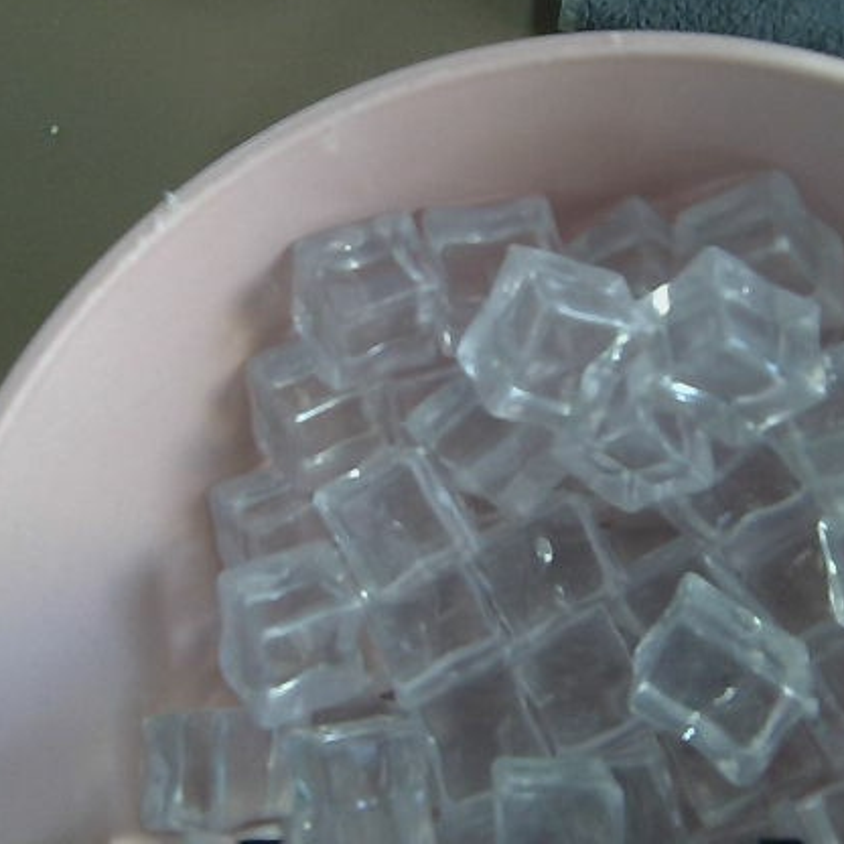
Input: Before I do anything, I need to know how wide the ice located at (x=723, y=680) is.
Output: 27 millimeters or so.
